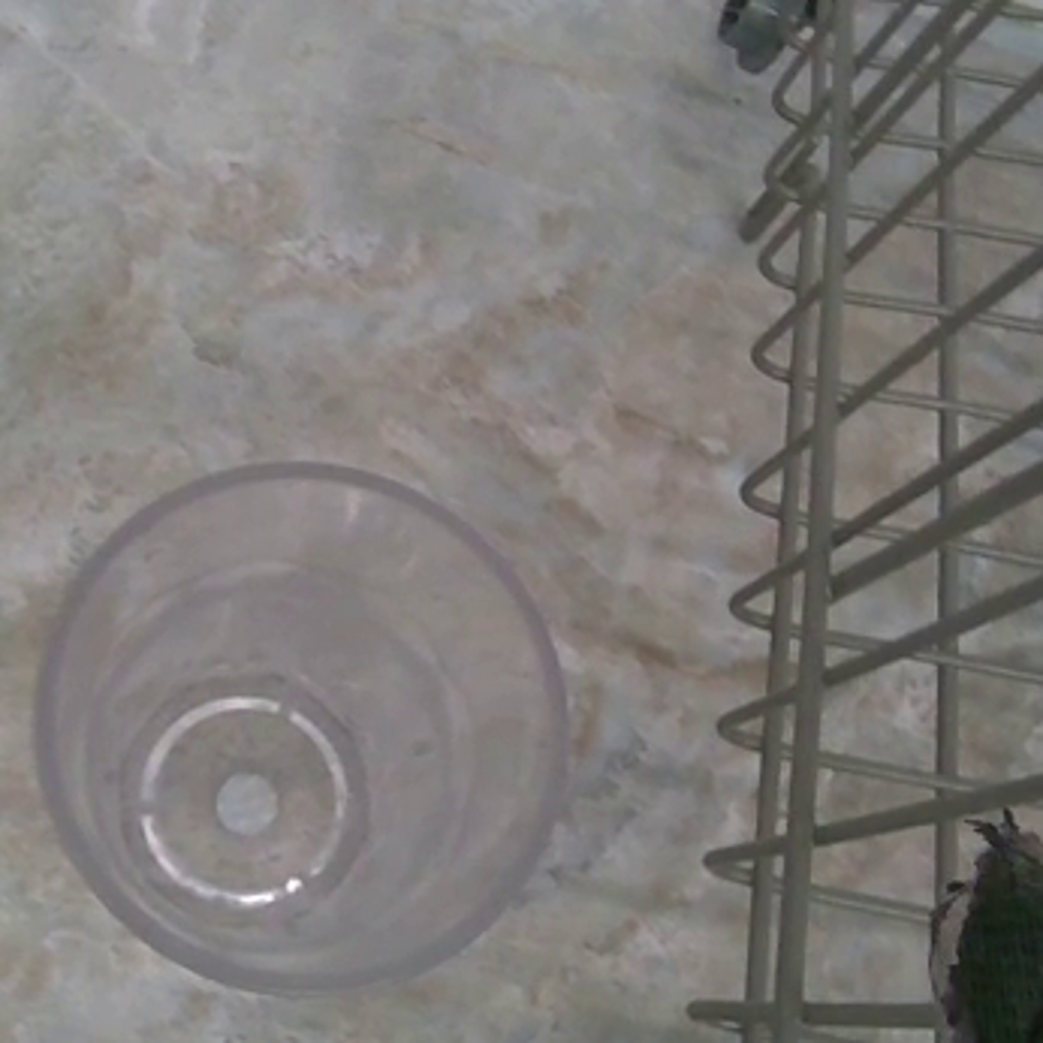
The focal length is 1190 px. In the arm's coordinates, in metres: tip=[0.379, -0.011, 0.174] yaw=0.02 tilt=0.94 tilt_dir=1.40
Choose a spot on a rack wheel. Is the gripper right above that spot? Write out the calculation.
Rack wheel: pixel (770, 1)
Going straight down, the gripper lands at: (190, 996)
Gap right in the image ≈ 0.153 m
Gap up in the image ≈ 0.280 m
Image right, in the arm's axes = (cos(yaw), sin(yaw)) = (cos(0.02), sin(0.02)) = (1.000, 0.020)
Image up, in the arm's axes = (-sin(yaw), cos(yaw)) = (-0.020, 1.000)
Move = gap right * image right + gap up * image up = 0.153 * (1.000, 0.020) + 0.280 * (-0.020, 1.000) = (0.147, 0.283) m
Target = tip + move = (0.379, -0.011) + (0.147, 0.283) = (0.526, 0.272) m
Length of the move = sqrt(0.147^2 + 0.283^2) = 0.319 m
Lined up (within 0.02 m)? 0.319 >= 0.02, so no
